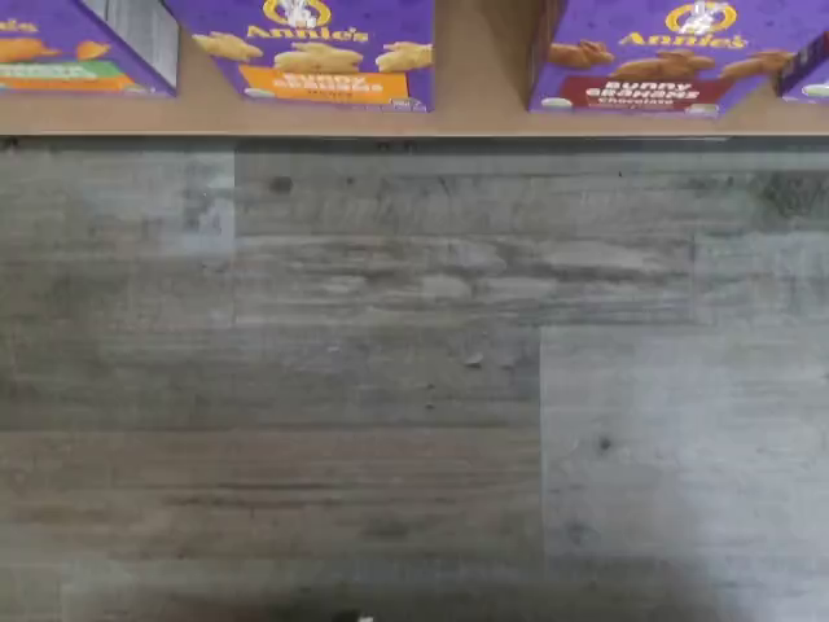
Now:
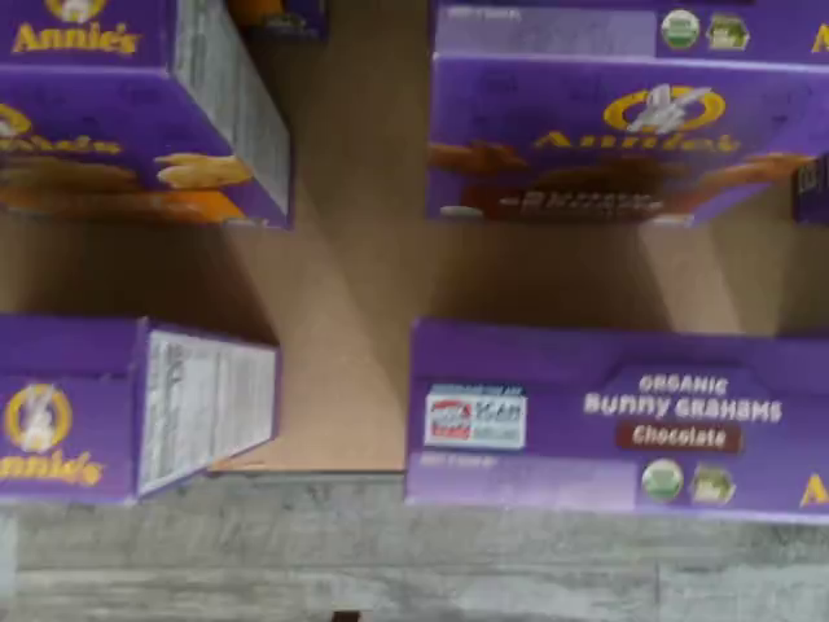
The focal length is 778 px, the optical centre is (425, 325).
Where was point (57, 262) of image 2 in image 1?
out of view
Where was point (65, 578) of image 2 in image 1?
[270, 242]
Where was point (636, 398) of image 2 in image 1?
out of view
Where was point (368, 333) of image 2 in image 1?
[494, 40]
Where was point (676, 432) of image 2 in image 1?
out of view
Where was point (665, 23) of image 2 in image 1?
out of view
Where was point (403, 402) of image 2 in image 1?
[518, 88]
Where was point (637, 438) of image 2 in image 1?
out of view
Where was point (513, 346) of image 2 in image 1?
out of view
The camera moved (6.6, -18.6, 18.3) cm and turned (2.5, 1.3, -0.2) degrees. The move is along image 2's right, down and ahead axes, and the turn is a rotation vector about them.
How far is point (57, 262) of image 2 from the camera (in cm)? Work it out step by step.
Same point in image 1: out of view, so can't triangulate
Estimated depth ≈ 39.6 cm
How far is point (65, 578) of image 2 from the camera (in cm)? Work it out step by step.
Same point in image 1: (270, 242)
Lens distortion: small
Without the rotation = (270, 242) rotated by (-2.5, -1.3, 0.2) degrees = (252, 275)
Parallax in y = 275 − 578 = -303 px
Pixels from centre = 275 − 325 = -50 px
Depth = (focal length × move down − pixels from centre × move ahead) ÷ parallax = (778 × (-18.6) − (-50) × 18.3) ÷ (-303) = (-14470.8 − (-915)) ÷ (-303) = -13555.8 ÷ (-303) = 44.7 cm
